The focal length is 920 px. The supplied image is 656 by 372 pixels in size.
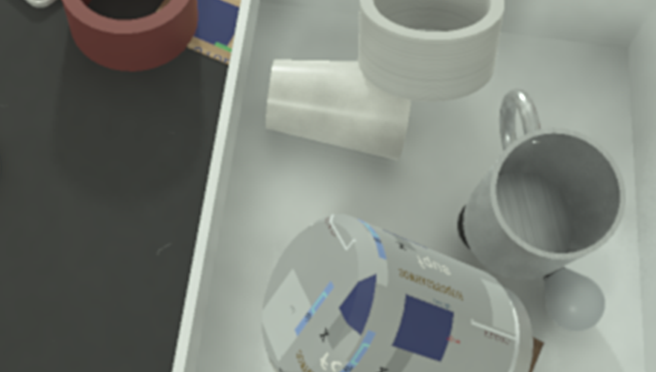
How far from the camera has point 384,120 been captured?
2.008 feet

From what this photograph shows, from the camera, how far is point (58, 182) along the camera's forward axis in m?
0.640

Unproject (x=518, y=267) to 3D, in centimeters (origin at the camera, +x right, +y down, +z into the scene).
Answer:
(11.3, 4.9, 55.4)

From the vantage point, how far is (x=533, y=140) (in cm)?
52.7

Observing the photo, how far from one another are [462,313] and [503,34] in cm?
31.9

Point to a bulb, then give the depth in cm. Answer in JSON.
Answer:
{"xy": [573, 299], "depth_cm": 59.1}

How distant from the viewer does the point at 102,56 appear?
26.45 inches

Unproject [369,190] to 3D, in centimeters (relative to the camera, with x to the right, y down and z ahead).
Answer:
(2.9, 0.3, 65.2)

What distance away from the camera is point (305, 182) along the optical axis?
65.1 centimetres

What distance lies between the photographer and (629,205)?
0.663m

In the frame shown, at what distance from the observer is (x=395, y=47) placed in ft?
1.891

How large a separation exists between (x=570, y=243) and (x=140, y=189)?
0.957 feet

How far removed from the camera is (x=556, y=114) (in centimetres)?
69.2
